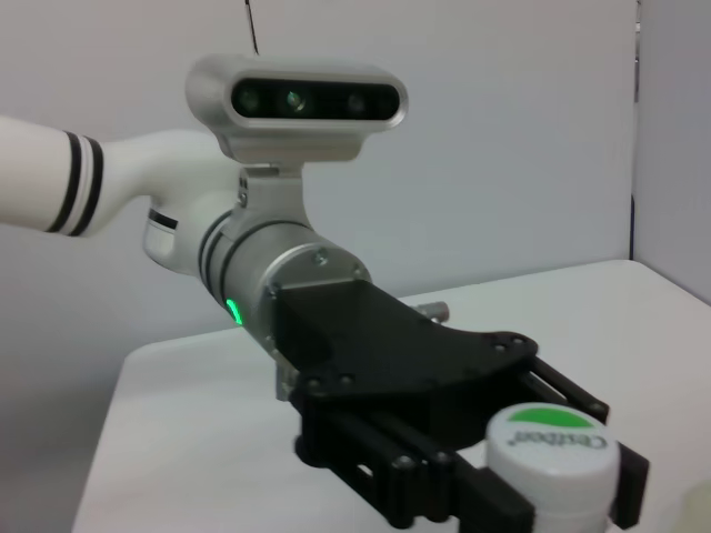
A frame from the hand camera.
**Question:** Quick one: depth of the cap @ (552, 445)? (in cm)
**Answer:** The depth is 15.2 cm.

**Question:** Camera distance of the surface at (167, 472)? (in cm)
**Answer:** Roughly 53.7 cm.

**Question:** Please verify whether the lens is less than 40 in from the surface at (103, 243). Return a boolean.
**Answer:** true

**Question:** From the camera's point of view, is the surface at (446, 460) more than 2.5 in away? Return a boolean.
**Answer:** true

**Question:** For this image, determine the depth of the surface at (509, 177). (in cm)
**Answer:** I'd estimate 76.3 cm.

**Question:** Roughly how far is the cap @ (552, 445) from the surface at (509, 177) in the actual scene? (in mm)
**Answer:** Straight line: 640 mm.

